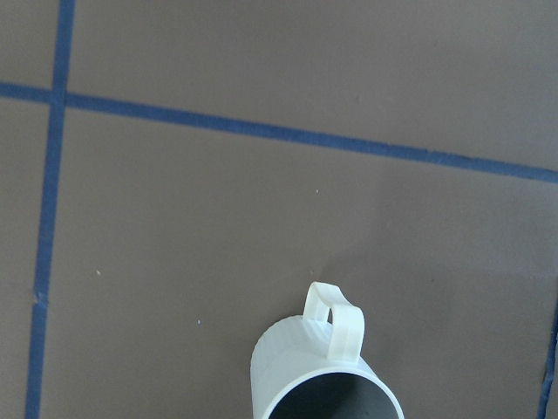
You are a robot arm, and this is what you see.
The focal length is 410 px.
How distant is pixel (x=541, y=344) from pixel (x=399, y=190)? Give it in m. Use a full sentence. The direct distance between pixel (x=399, y=190) and pixel (x=541, y=344) works out to 0.18 m.
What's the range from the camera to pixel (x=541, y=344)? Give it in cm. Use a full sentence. The depth of pixel (x=541, y=344) is 33 cm.
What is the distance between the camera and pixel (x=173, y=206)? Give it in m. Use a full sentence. Pixel (x=173, y=206) sits 0.29 m from the camera.
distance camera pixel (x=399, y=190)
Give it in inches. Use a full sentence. The distance from the camera to pixel (x=399, y=190) is 12 in.
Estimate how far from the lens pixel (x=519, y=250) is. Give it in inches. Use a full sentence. Measured from the camera, pixel (x=519, y=250) is 13 in away.
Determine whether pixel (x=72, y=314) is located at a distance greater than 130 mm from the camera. Yes.
